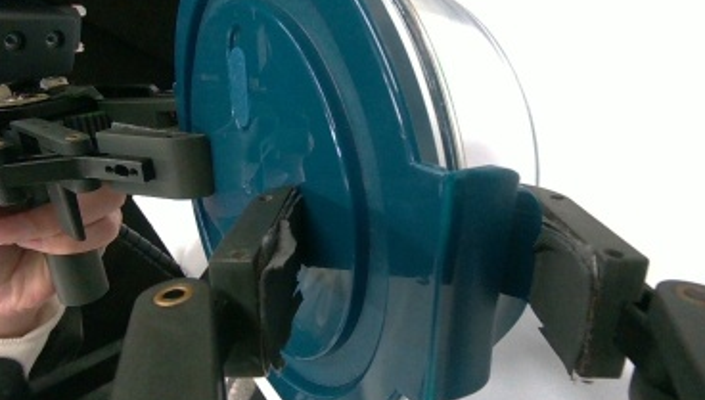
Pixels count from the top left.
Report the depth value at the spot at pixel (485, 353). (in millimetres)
81 millimetres.
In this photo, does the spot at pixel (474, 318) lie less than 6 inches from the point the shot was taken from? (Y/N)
Y.
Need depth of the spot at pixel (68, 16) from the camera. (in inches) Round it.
8 inches.
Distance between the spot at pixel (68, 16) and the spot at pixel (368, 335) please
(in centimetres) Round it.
21 centimetres.
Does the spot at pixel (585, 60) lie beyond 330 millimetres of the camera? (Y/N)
N.
